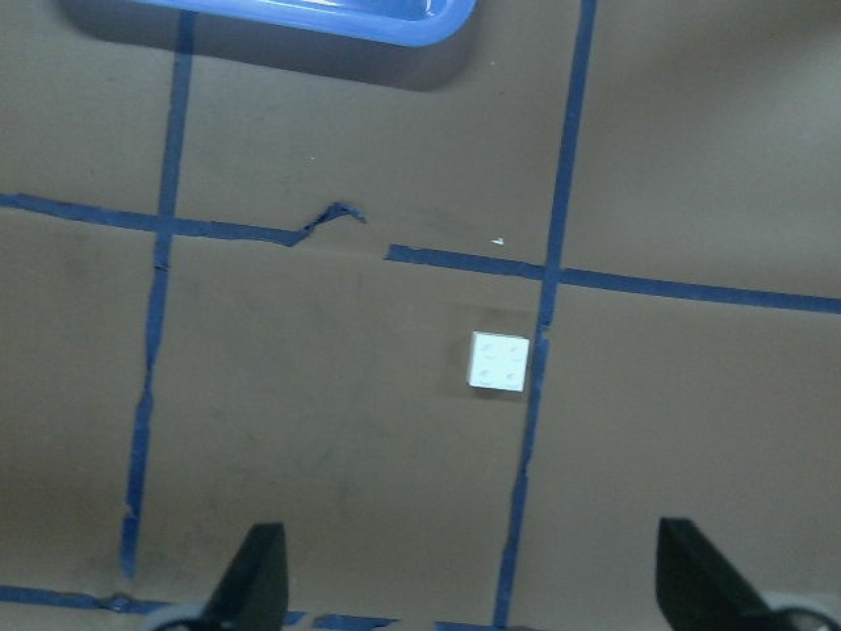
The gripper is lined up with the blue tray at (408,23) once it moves 2.1 centimeters to the left and 20.4 centimeters up.
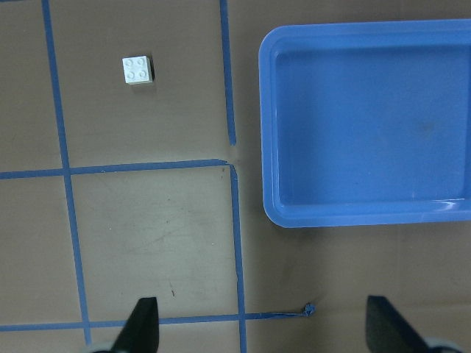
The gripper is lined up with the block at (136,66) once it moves 15.1 centimeters to the left and 17.6 centimeters up.
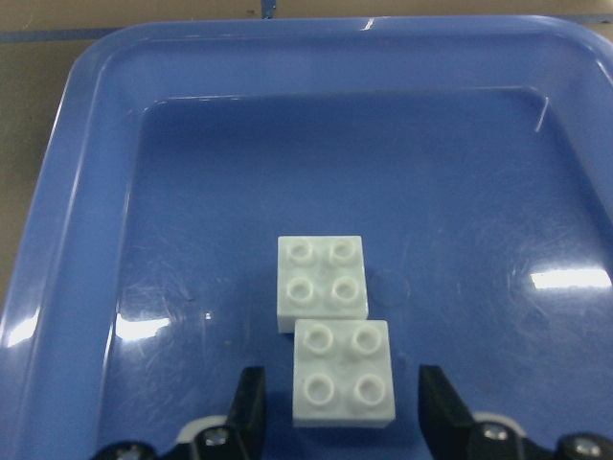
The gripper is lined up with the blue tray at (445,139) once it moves 5.7 centimeters to the right and 9.8 centimeters up.
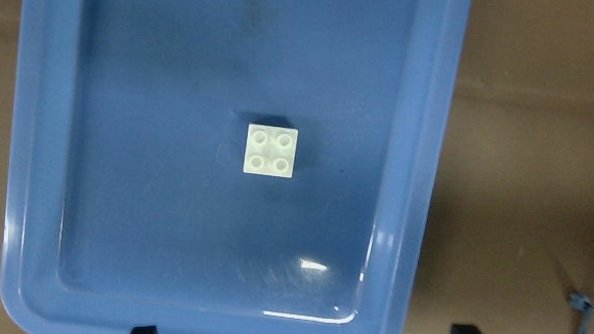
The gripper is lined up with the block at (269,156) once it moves 1.2 centimeters to the left and 4.0 centimeters up.
